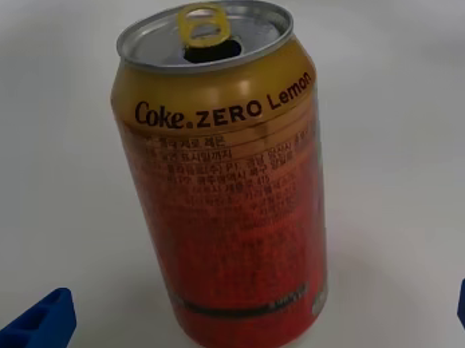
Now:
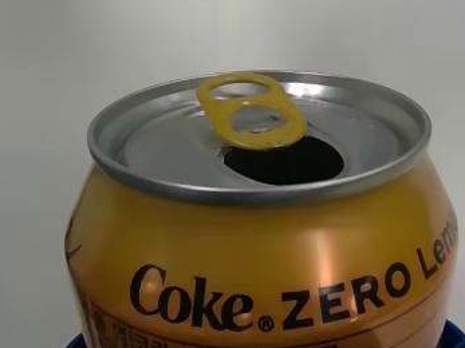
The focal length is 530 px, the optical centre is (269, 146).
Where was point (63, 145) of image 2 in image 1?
[31, 172]
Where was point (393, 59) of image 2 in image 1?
[376, 125]
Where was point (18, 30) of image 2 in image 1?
[5, 78]
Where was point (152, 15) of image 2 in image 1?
hidden
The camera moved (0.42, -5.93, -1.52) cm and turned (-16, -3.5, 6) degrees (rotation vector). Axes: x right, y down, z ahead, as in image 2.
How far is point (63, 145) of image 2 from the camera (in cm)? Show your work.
In image 1: (31, 172)
Lens distortion: small
Corrected for the turn = (31, 172) rotated by (16, 3.5, -6) degrees = (61, 47)
Shift in y = 47 - 145 = -98 px
Pixels from centre = 47 - 146 = -99 px
Depth = (focal length · move down - pixels from centre · move ahead) / shift = (530 · (-5.93) - (-99) · (-1.52)) / (-98) = (-3142.9 - 150.48) / (-98) = -3293.38 / (-98) = 33.6 cm
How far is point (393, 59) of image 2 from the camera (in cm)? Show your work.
In image 1: (376, 125)
Lens distortion: small
Corrected for the turn = (376, 125) rotated by (16, 3.5, -6) degrees = (406, -44)
Shift in y = -44 - 59 = -103 px
Pixels from centre = -44 - 146 = -190 px
Depth = (focal length · move down - pixels from centre · move ahead) / shift = (530 · (-5.93) - (-190) · (-1.52)) / (-103) = (-3142.9 - 288.8) / (-103) = -3431.7 / (-103) = 33.3 cm
